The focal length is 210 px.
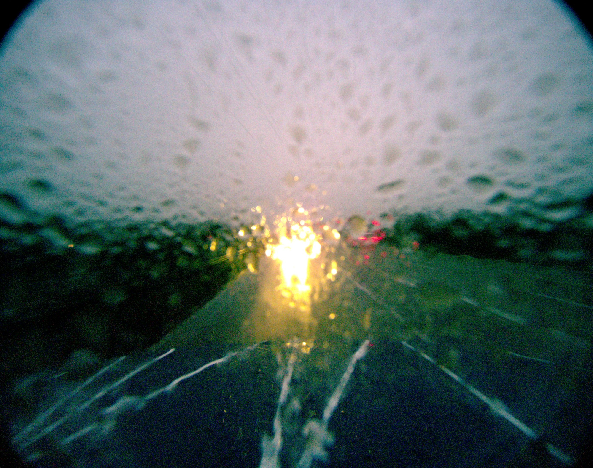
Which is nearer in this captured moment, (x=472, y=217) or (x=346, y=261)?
(x=346, y=261)

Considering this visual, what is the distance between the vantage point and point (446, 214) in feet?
213

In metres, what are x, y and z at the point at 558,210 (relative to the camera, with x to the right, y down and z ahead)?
(38.90, -3.84, 31.06)

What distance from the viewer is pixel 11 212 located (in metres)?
61.2

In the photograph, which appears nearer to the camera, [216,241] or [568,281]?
[568,281]

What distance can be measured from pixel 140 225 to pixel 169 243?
146ft

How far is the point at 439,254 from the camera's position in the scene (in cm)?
1361

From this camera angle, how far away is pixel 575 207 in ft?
101

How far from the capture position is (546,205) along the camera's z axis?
112 ft

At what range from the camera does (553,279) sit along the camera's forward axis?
6.49 m

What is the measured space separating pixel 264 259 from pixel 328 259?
169 inches

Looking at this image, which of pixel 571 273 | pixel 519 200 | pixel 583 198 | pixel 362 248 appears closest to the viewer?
pixel 571 273

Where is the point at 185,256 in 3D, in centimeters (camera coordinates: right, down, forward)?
(-582, 103, 1082)

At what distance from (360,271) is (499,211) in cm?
5220

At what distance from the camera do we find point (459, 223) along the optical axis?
39.5 meters

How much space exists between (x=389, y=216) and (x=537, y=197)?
27.7 meters

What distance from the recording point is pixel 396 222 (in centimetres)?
5553

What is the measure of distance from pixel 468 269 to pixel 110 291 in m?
13.5

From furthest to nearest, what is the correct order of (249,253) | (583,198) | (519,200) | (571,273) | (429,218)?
1. (429,218)
2. (519,200)
3. (583,198)
4. (249,253)
5. (571,273)

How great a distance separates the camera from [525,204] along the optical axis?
37006mm

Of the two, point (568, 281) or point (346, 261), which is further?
point (346, 261)

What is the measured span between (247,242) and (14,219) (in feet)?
279

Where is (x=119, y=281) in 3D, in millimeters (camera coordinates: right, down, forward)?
(-5966, 1515, 6990)
